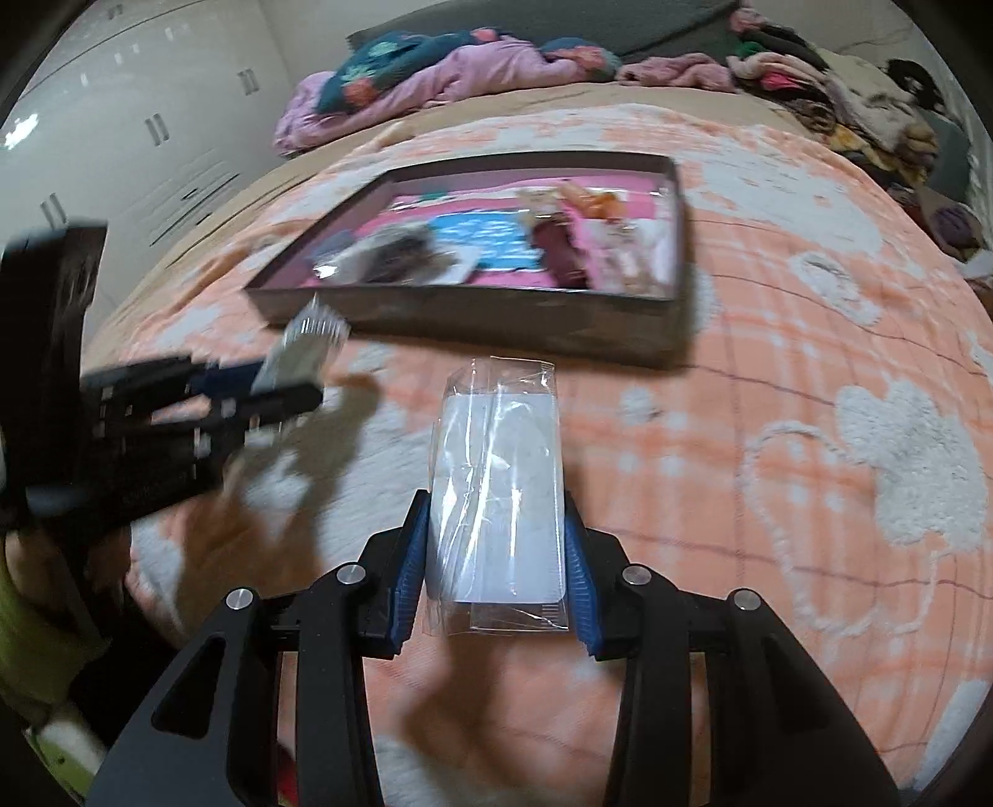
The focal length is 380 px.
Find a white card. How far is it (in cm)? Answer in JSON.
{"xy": [500, 491], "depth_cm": 10.7}
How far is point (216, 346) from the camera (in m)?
0.271
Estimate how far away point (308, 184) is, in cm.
60.5
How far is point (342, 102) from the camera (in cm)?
106.3
